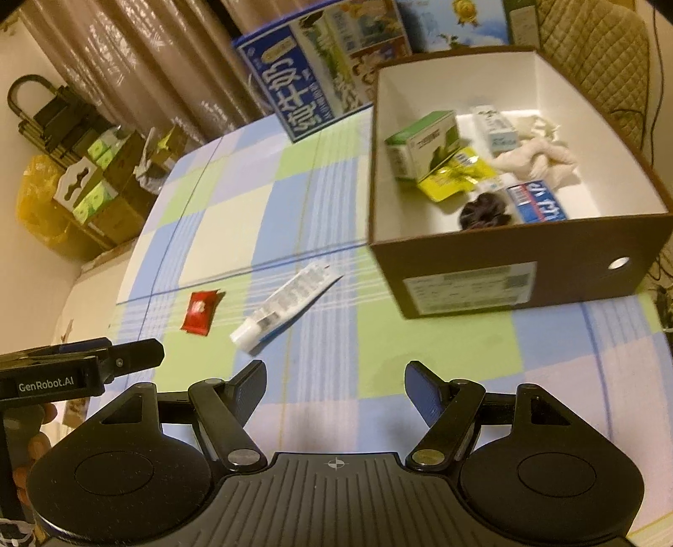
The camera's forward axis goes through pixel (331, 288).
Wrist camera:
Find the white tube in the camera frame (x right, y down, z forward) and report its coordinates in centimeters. [-5.5, 1.6, 34.7]
